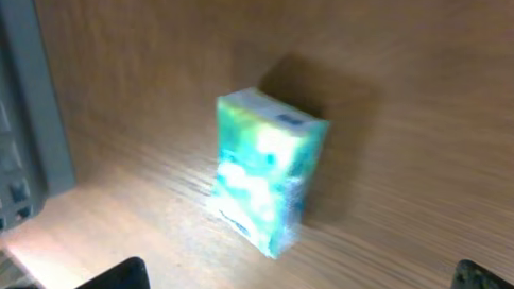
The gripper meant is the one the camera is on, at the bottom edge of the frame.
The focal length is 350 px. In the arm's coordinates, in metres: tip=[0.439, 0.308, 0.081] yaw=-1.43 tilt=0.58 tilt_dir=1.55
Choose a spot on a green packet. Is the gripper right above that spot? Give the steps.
Green packet: at (272, 135)
Spot straight below the gripper: (396, 176)
Error right in the picture: about -0.047 m
Error up in the picture: about 0.020 m
Picture right, in the arm's axes = (cos(yaw), sin(yaw)) = (cos(-1.43), sin(-1.43)) = (0.140, -0.990)
Picture up, in the arm's axes = (-sin(yaw), cos(yaw)) = (0.990, 0.140)
Move = error right * picture right + error up * picture up = -0.047 * (0.140, -0.990) + 0.020 * (0.990, 0.140) = (0.013, 0.049) m
Goal = tip + move = (0.439, 0.308) + (0.013, 0.049) = (0.452, 0.357) m
Length of the move = sqrt(0.013^2 + 0.049^2) = 0.051 m
Lined up (within 0.02 m)? 0.051 >= 0.02, so no
